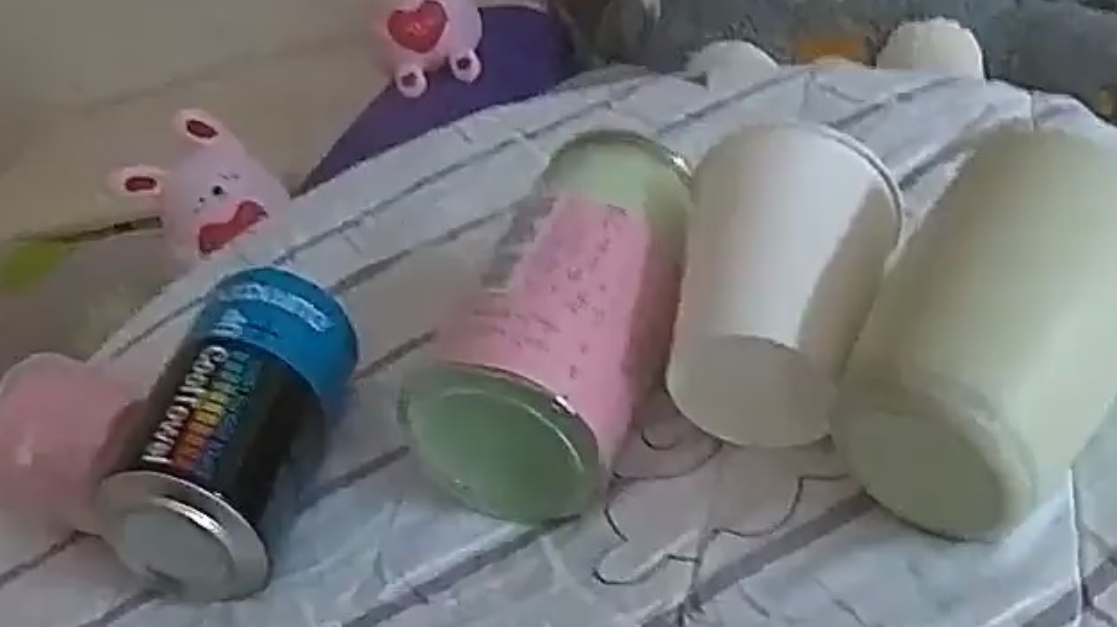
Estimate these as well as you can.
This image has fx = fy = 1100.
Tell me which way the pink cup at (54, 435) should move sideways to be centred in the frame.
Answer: right
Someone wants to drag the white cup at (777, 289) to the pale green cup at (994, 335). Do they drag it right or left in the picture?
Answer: right
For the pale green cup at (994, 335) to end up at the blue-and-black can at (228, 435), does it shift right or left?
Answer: left
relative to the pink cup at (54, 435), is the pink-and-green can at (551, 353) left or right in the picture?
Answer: right
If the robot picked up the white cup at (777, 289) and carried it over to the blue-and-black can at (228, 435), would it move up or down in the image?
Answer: down
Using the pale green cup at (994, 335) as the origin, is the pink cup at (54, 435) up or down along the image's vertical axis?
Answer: down
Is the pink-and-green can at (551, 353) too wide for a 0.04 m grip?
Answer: yes
